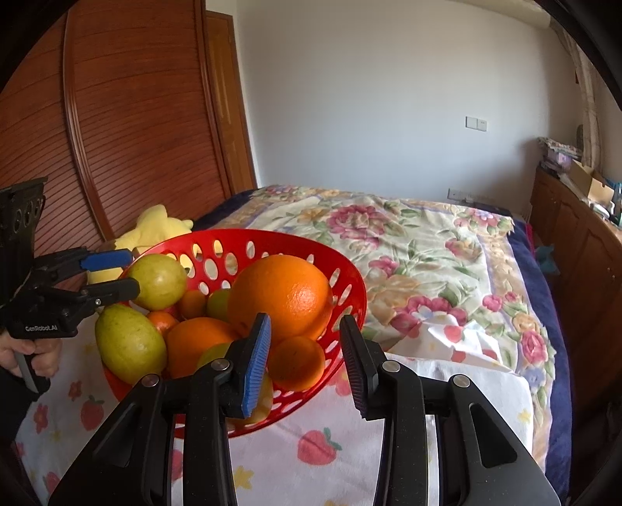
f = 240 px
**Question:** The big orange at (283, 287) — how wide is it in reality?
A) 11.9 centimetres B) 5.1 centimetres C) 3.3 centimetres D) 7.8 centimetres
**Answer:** D) 7.8 centimetres

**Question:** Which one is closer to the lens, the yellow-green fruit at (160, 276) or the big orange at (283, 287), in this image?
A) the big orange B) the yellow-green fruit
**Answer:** A) the big orange

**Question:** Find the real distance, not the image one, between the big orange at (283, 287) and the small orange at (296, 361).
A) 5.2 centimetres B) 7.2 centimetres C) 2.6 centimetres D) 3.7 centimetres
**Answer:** A) 5.2 centimetres

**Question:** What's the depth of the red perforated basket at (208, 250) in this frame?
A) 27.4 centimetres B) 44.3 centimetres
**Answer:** A) 27.4 centimetres

